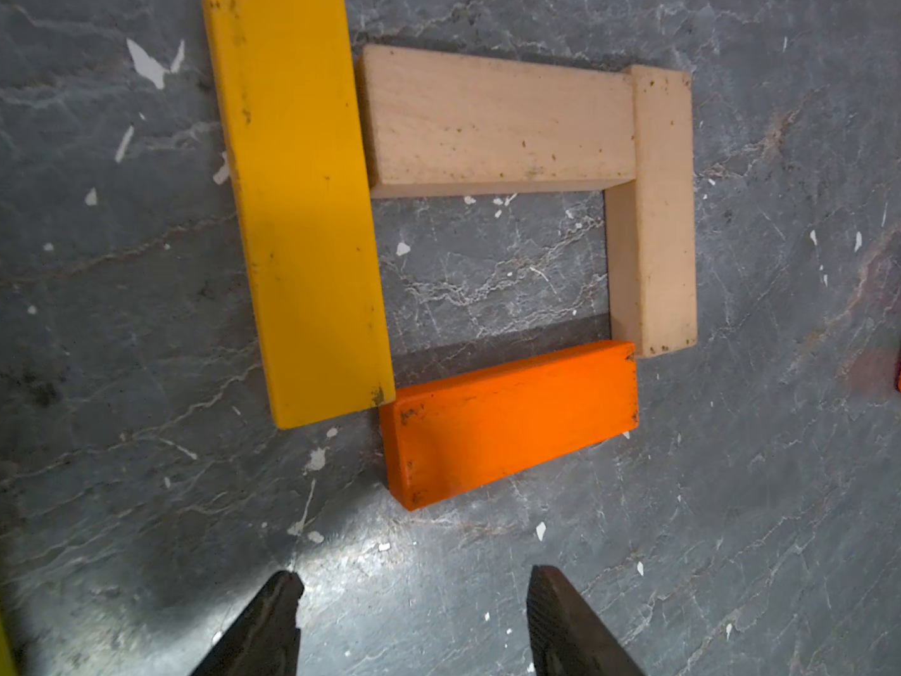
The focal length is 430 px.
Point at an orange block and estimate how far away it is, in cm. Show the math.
Location: (509, 423)
Edges: (498, 365), (523, 469)
Span in pixels = sqrt((523 - 498)^2 + (469 - 365)^2) = 107 px
True span: about 3.1 cm
Depth = focal length * true span / span in pixels = 430 * 3.1 / 107 = 12.5 cm
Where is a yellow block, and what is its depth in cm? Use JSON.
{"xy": [299, 216], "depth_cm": 9.4}
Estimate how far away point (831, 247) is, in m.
0.221
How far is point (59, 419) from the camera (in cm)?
9.0
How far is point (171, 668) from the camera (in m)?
0.103
